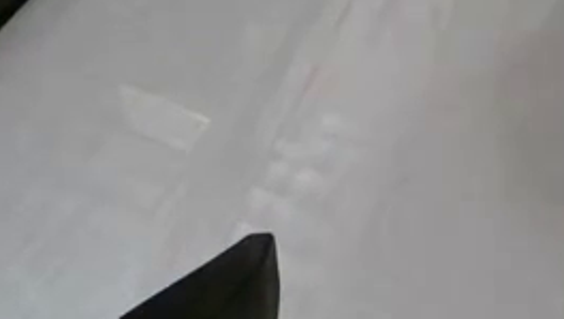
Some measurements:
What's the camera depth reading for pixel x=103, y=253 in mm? 366
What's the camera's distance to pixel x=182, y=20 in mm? 440
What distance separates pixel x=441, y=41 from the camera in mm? 438
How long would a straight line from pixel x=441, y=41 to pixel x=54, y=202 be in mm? 249
